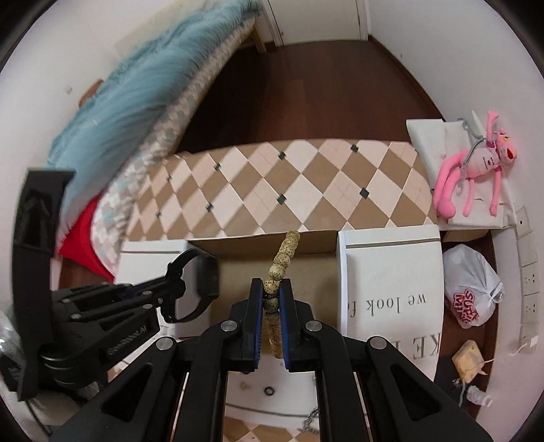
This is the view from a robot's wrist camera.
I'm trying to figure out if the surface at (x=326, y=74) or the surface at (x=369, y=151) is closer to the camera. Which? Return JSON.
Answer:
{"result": "surface at (x=369, y=151)"}
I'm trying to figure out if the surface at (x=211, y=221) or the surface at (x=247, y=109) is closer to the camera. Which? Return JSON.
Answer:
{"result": "surface at (x=211, y=221)"}
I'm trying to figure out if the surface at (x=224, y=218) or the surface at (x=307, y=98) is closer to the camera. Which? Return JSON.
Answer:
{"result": "surface at (x=224, y=218)"}
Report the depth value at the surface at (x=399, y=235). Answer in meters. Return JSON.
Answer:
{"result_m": 0.241}
